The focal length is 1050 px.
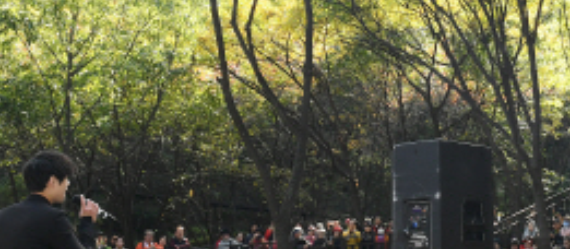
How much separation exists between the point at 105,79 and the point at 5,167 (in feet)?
18.1

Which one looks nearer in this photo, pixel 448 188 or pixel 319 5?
pixel 448 188

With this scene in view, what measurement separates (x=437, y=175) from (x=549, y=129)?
58.9ft

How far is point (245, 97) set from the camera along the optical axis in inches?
952

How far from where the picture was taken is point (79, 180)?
81.6 feet

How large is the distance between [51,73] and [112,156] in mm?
3837

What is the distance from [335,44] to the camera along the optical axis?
22.5 m

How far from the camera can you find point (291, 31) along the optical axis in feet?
71.3

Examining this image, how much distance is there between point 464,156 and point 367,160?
1711 cm

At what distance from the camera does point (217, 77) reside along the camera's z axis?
72.8 ft

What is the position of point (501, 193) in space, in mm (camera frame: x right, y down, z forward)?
(6167, 1993, 29649)

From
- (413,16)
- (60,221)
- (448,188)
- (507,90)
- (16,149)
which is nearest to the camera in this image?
(60,221)

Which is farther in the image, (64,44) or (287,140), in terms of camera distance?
(287,140)

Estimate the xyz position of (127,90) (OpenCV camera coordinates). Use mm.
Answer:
(-3375, -751, 23680)

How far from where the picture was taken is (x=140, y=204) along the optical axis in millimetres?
28699

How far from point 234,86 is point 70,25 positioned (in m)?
4.10

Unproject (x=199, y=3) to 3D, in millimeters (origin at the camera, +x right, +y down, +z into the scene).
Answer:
(-1889, -2739, 24138)

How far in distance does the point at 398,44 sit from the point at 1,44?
7627mm

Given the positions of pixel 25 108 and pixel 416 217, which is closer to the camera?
pixel 416 217

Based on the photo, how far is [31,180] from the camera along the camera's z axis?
182 inches

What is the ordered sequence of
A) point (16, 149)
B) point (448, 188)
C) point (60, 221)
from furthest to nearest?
1. point (16, 149)
2. point (448, 188)
3. point (60, 221)

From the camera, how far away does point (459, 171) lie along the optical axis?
7866 millimetres

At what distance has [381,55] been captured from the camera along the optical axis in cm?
1989
